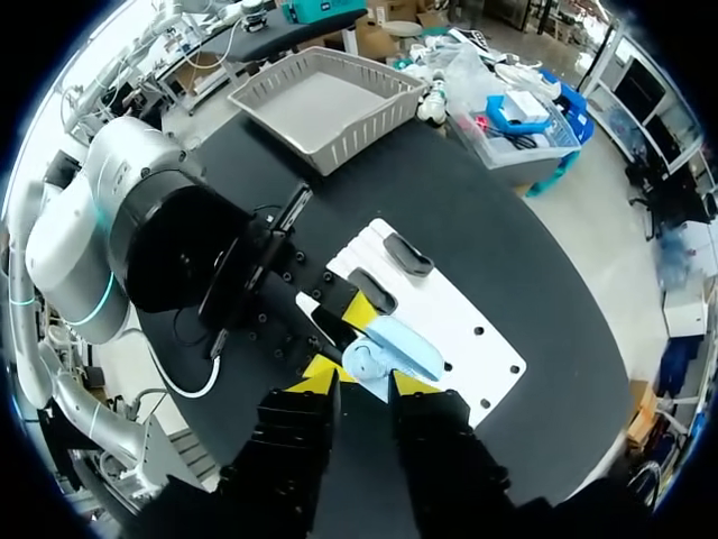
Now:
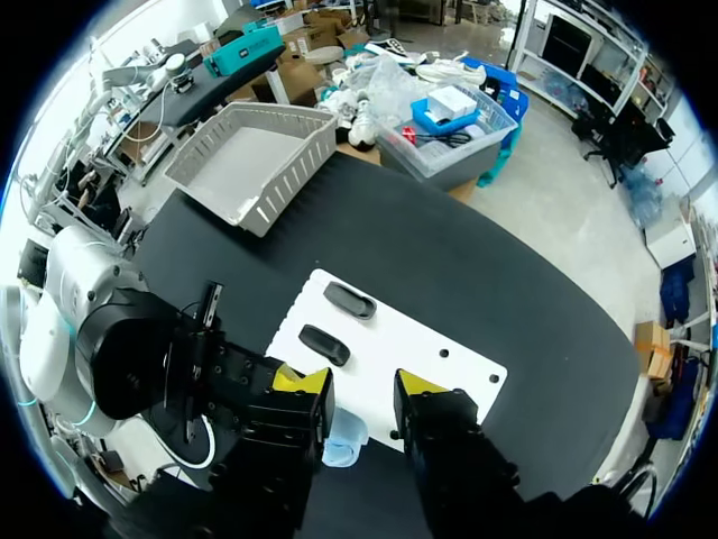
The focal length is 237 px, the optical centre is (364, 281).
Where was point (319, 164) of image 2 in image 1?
[396, 124]
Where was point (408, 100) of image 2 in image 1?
[483, 92]
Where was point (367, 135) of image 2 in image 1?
[437, 113]
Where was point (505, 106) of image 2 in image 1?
[572, 126]
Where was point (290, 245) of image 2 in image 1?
[353, 190]
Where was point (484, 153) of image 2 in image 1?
[544, 163]
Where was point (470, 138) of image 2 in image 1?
[535, 145]
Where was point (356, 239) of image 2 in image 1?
[421, 202]
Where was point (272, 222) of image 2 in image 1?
[339, 165]
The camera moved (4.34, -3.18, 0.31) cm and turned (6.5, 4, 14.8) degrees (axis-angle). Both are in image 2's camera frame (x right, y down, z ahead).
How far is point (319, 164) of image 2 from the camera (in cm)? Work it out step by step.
Match in image 1: (396, 124)
Lens distortion: too large to triangulate
Depth by eye ≈ 37.0 cm
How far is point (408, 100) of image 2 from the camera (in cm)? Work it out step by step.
Match in image 1: (483, 92)
Lens distortion: too large to triangulate
Depth by eye ≈ 60.1 cm
